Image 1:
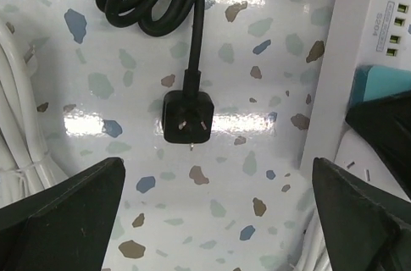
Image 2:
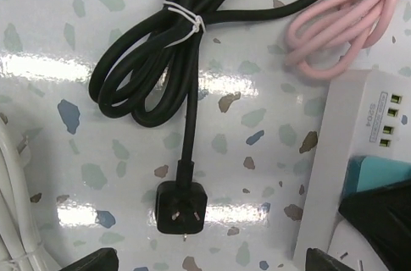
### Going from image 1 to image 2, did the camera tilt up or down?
Up

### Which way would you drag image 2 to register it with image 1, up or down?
Up

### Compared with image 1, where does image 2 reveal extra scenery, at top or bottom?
Top

